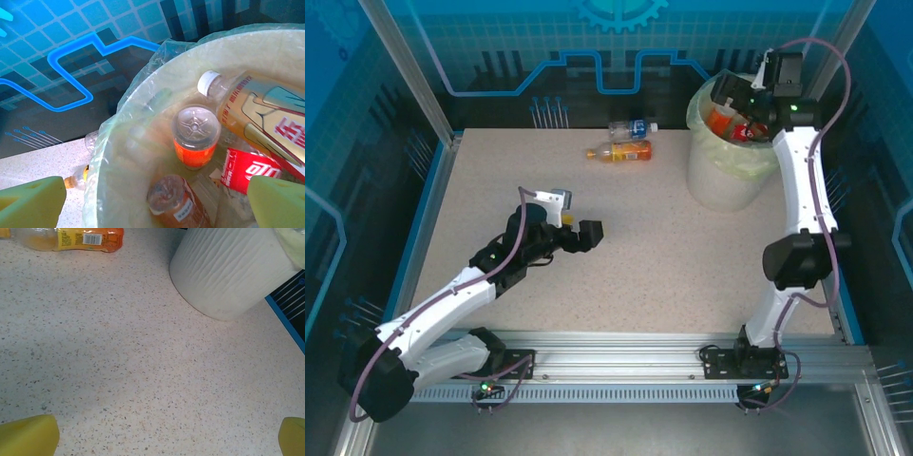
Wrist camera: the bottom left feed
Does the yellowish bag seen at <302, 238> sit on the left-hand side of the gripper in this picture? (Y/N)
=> N.
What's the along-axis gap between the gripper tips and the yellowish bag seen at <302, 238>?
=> 11.3 inches.
